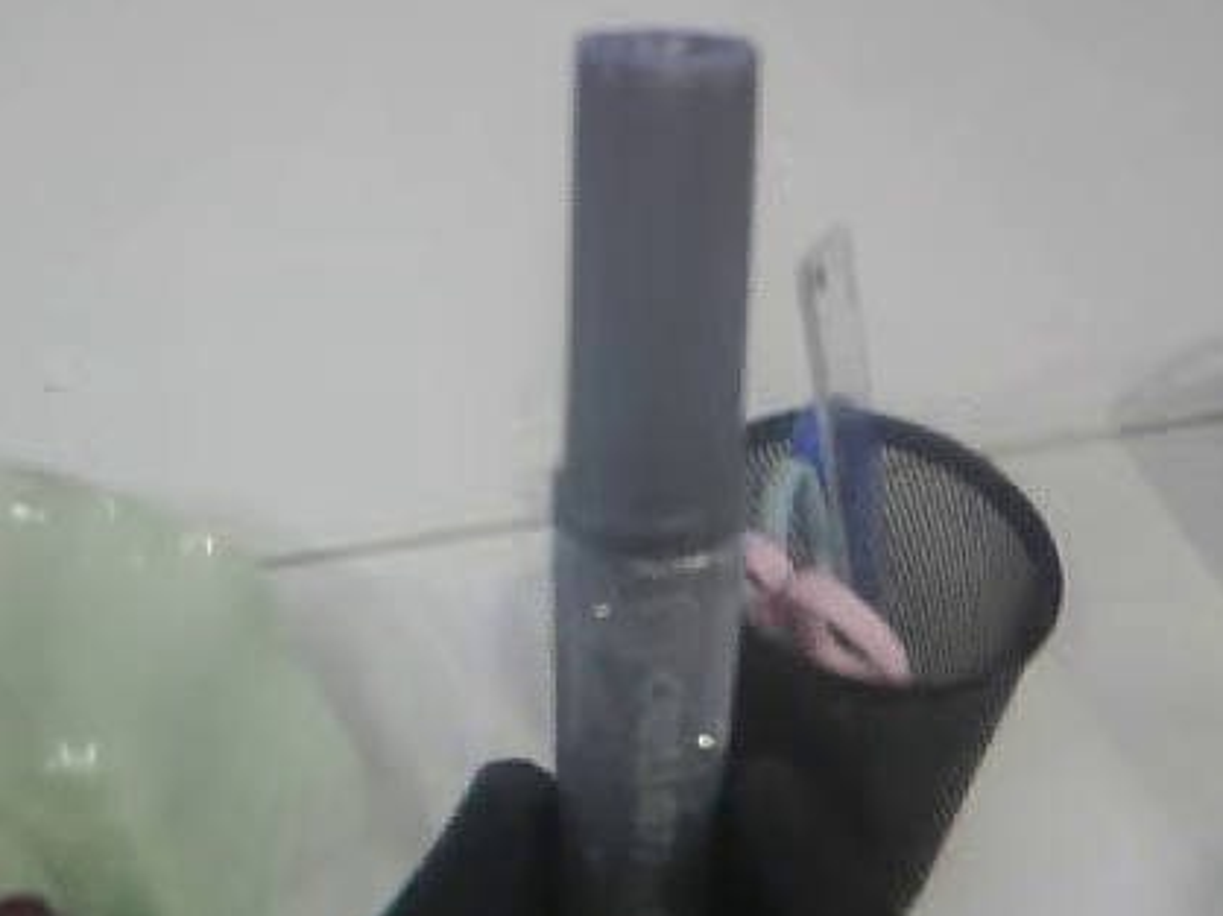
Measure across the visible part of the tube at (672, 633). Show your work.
Real size ≈ 1.4 cm
Endpoints: (555, 630), (739, 635)
Size in the image = √((739 - 555)² + (635 - 630)²) = 184 px
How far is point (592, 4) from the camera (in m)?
0.682
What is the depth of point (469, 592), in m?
0.417
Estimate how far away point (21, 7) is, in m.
0.629
